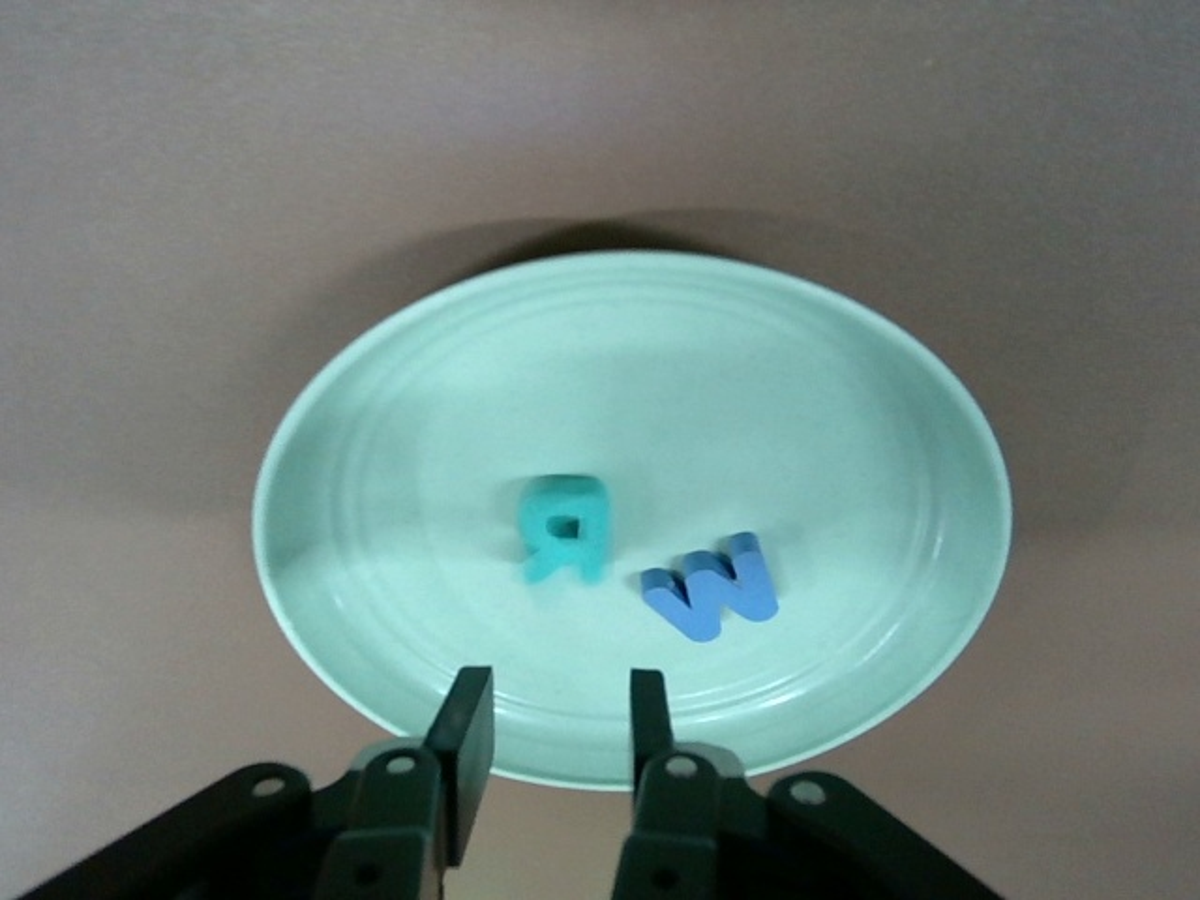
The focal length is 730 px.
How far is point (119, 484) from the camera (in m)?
0.207
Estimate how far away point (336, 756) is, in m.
0.292
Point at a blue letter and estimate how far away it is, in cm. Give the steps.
Pixel: (739, 585)
Edge pixels: (658, 611), (767, 571)
Span in pixels = √((767 − 658)² + (611 − 571)²) = 116 px
True span ≈ 3.5 cm
Depth = focal length × true span ÷ span in pixels = 730 × 3.5 ÷ 116 = 22.0 cm
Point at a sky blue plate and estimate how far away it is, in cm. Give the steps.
Pixel: (732, 394)
Edge pixels: (258, 564), (1004, 471)
Span in pixels = √((1004 − 258)² + (564 − 471)²) = 752 px
True span ≈ 18.7 cm
Depth = focal length × true span ÷ span in pixels = 730 × 18.7 ÷ 752 = 18.2 cm
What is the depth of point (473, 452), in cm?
19.7
